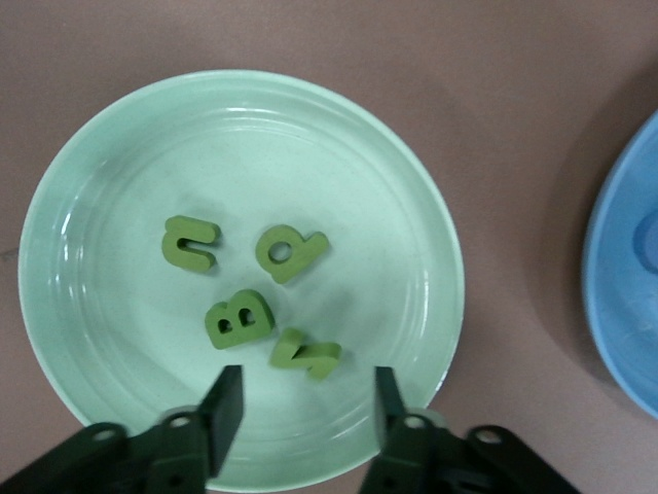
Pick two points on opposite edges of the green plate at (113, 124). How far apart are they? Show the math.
Real size ≈ 19.4 cm
Opposite edges: (45, 175), (444, 378)
Size in the image = √((444 - 45)² + (378 - 175)²) = 448 px
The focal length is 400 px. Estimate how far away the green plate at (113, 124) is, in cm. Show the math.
Distance from the camera = focal length · real size / size in the image = 400 · 19.4 / 448 = 17.3 cm
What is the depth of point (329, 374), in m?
0.198
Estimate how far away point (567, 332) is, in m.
0.212
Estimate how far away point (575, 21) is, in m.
0.179
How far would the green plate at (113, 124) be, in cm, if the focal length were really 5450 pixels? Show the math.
Distance from the camera = focal length · real size / size in the image = 5450 · 19.4 / 448 = 236.0 cm
